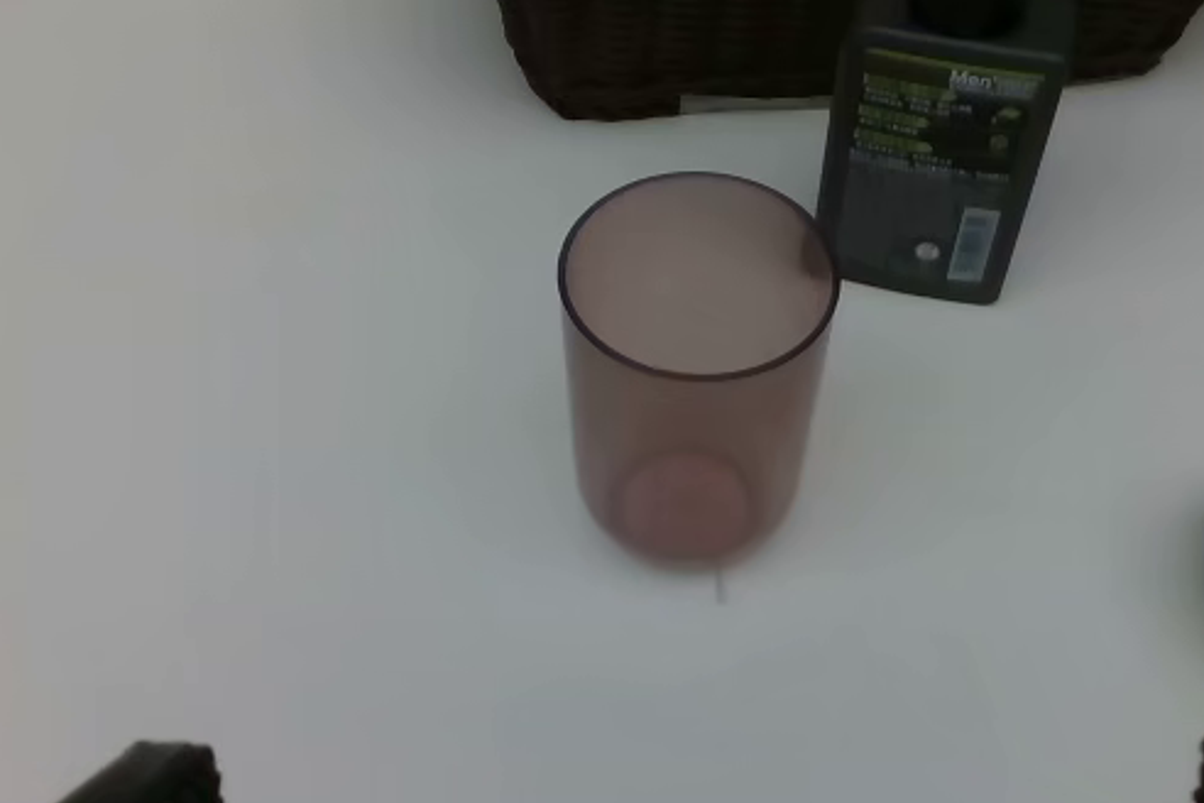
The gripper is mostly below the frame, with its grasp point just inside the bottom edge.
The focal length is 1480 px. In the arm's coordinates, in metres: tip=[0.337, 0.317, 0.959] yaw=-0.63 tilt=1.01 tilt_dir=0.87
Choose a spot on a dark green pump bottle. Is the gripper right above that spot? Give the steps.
Dark green pump bottle: pixel (948, 116)
Going straight down, the gripper lands: below the image
Gap right in the image ≈ 0.097 m
Gap up in the image ≈ 0.264 m
Image right, in the arm's axes = (cos(yaw), sin(yaw)) = (cos(-0.63), sin(-0.63)) = (0.808, -0.589)
Image up, in the arm's axes = (-sin(yaw), cos(yaw)) = (0.589, 0.808)
Move = gap right × image right + gap up × image up = 0.097 × (0.808, -0.589) + 0.264 × (0.589, 0.808) = (0.234, 0.156) m
Goal = tip + move = (0.337, 0.317) + (0.234, 0.156) = (0.571, 0.473) m
Length of the move = √(0.234² + 0.156²) = 0.281 m
Lined up (within 0.02 m)? 0.281 ≥ 0.02, so no
